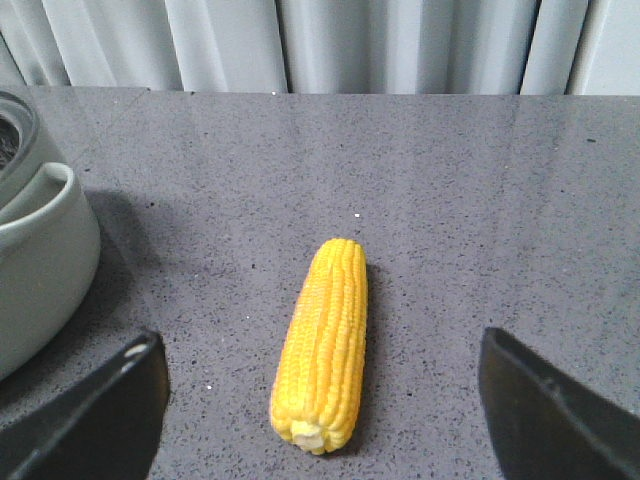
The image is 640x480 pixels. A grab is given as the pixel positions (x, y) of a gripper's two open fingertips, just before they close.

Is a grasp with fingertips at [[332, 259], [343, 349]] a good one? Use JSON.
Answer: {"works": false, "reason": "finger_hits_object"}

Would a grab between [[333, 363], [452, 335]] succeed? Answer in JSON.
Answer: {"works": false, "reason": "finger_hits_object"}

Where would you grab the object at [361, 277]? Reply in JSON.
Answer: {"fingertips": [[280, 332], [383, 338]]}

